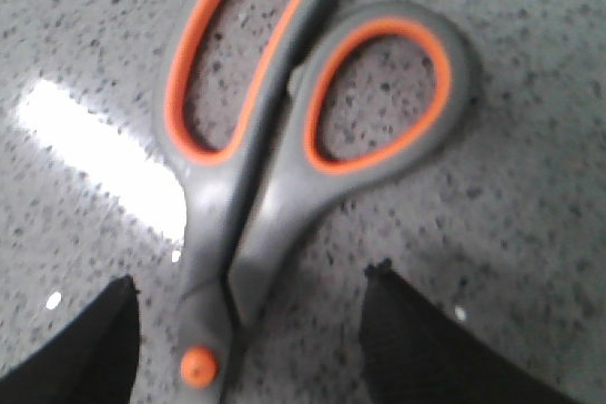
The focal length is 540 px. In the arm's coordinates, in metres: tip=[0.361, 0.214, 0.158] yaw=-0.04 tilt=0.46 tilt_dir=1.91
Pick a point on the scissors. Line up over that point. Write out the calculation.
Scissors: at (246, 219)
Spot straight below the gripper: (275, 292)
Gap right in the picture ≈ -0.008 m
Gap up in the picture ≈ 0.020 m
Picture right, in the arm's axes = (cos(yaw), sin(yaw)) = (cos(-0.04), sin(-0.04)) = (0.999, -0.040)
Picture up, in the arm's axes = (-sin(yaw), cos(yaw)) = (0.040, 0.999)
Move = gap right × picture right + gap up × picture up = -0.008 × (0.999, -0.040) + 0.020 × (0.040, 0.999) = (-0.007, 0.020) m
Goal = tip + move = (0.361, 0.214) + (-0.007, 0.020) = (0.354, 0.234) m
Length of the move = √((-0.007)² + 0.020²) = 0.021 m
Lined up before moving (within 0.02 m)? 0.021 ≥ 0.02, so no
